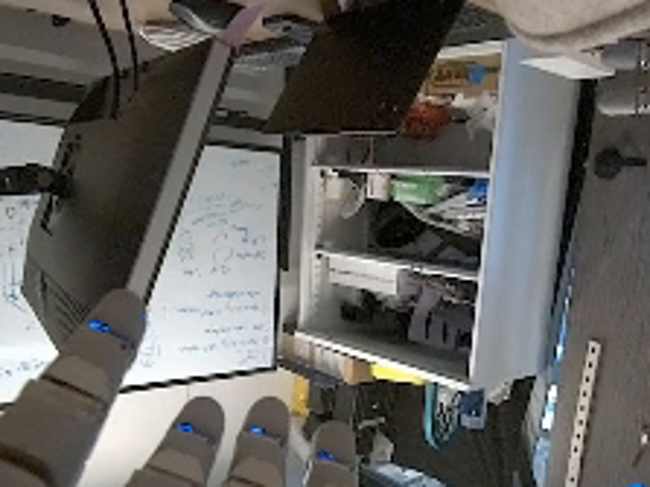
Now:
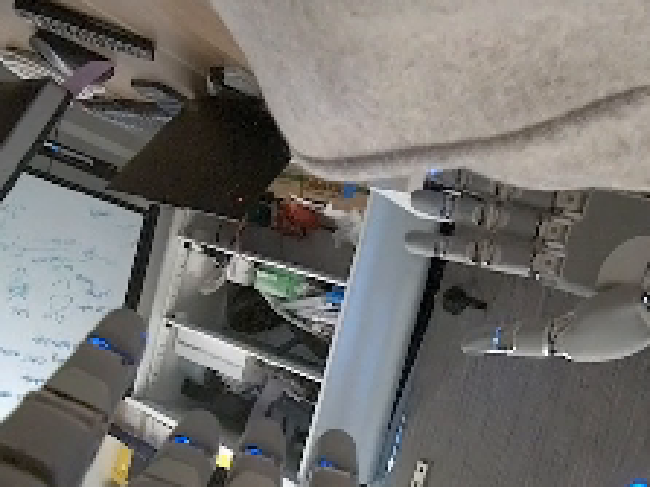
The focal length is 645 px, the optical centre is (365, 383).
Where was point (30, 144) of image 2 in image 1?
[210, 106]
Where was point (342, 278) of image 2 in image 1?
[483, 169]
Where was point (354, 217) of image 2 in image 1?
[486, 101]
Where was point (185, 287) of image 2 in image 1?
[327, 215]
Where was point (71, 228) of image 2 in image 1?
[218, 184]
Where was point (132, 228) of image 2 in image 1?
[271, 169]
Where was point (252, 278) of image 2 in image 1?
[390, 191]
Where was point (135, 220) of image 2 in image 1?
[272, 160]
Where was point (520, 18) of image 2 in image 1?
out of view
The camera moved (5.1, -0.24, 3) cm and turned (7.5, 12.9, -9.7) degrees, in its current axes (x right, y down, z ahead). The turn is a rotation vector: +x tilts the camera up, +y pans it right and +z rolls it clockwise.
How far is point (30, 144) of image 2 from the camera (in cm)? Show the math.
Match in image 1: (210, 106)
Lens distortion: small, but non-square pixels can throw off triangulation
Depth ≈ 61.2 cm
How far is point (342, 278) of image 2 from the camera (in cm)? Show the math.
Match in image 1: (483, 169)
Lens distortion: small, but non-square pixels can throw off triangulation
Depth ≈ 209.5 cm
